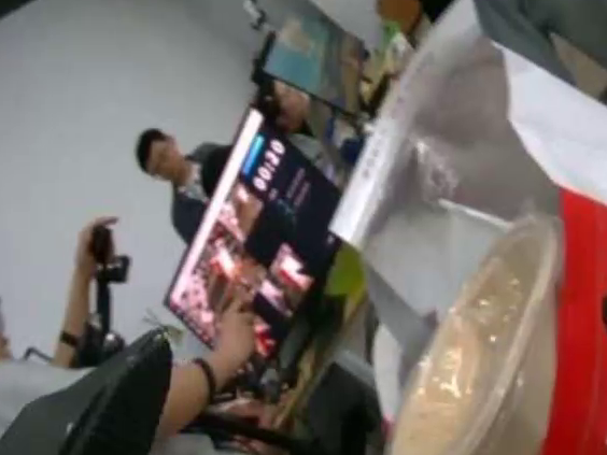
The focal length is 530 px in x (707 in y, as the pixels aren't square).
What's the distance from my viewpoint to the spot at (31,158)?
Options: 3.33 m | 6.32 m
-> 3.33 m
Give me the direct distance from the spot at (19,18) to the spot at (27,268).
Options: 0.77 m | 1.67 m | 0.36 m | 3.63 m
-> 1.67 m
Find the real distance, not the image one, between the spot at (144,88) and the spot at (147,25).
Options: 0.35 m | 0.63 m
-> 0.63 m
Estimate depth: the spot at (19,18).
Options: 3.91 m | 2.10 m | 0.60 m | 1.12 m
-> 3.91 m
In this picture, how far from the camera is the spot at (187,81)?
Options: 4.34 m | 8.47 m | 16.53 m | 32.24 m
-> 4.34 m
